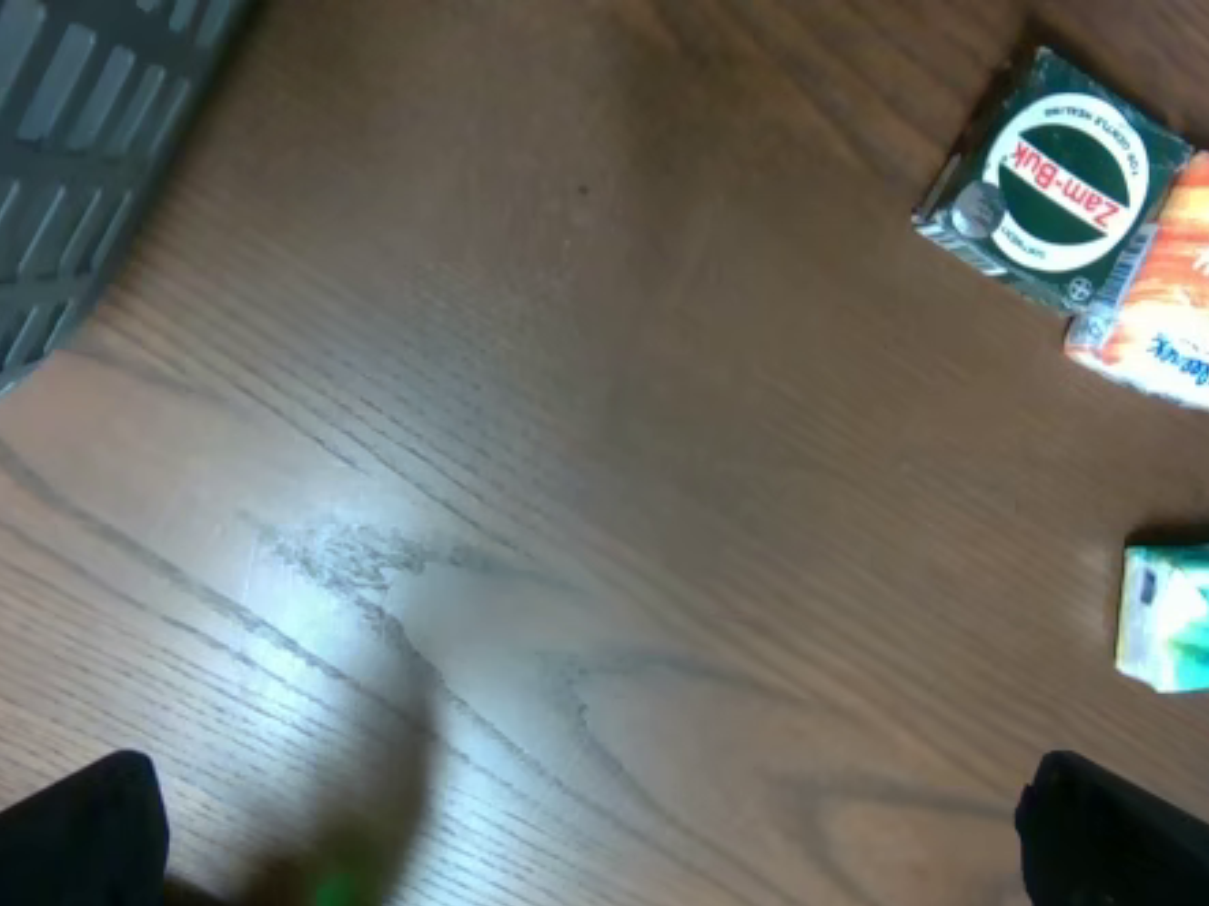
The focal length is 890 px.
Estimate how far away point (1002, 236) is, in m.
0.29
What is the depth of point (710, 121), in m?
0.30
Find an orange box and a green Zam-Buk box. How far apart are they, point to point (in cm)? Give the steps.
Orange box: at (1169, 331), depth ~ 29.5 cm
Green Zam-Buk box: at (1060, 167), depth ~ 28.7 cm
Gap in the image plane ~ 6.6 cm
Depth gap = 29.5 - 28.7 = 0.8 cm
Distance = sqrt(gap in the image plane**2 + depth gap**2) = sqrt(6.6**2 + 0.8**2) = 6.6 cm
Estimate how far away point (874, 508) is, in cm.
33.6
